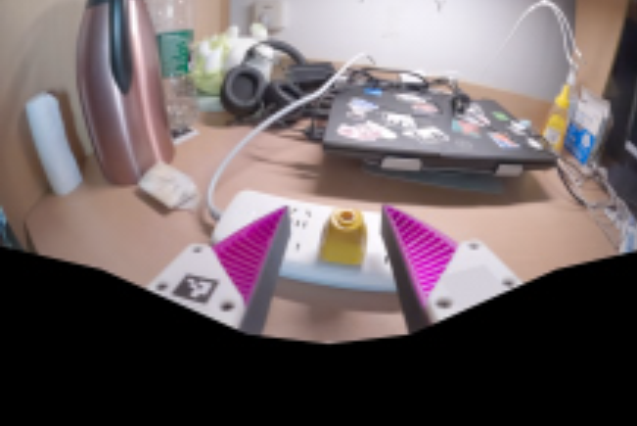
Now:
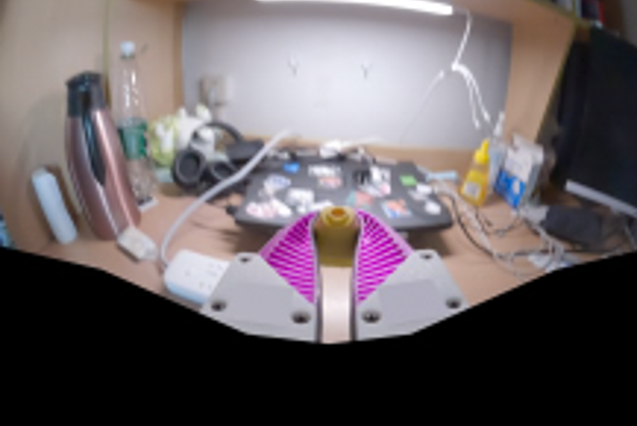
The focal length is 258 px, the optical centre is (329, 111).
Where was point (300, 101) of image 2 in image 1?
[367, 30]
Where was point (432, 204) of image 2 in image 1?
[532, 140]
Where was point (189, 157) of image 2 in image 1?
[244, 76]
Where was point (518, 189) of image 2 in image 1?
[588, 142]
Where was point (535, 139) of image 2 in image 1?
[602, 95]
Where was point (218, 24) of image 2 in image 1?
out of view
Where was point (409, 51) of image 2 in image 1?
out of view
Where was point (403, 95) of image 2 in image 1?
[475, 35]
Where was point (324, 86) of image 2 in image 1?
[394, 16]
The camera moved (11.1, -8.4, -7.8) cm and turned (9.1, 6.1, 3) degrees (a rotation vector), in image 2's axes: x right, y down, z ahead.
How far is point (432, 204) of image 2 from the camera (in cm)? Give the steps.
Match in image 1: (532, 140)
Lens distortion: too large to triangulate
Estimated depth ≈ 41.4 cm
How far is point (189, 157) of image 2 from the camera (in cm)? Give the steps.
Match in image 1: (244, 76)
Lens distortion: too large to triangulate
Estimated depth ≈ 50.4 cm
